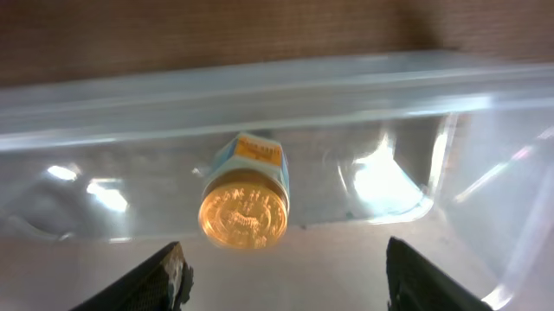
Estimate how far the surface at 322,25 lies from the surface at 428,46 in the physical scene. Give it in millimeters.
57 millimetres
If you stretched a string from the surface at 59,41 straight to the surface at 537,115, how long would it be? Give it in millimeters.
I get 268 millimetres.
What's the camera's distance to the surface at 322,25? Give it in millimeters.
Roughly 140 millimetres from the viewpoint.
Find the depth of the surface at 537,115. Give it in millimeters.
It's roughly 163 millimetres from the lens.
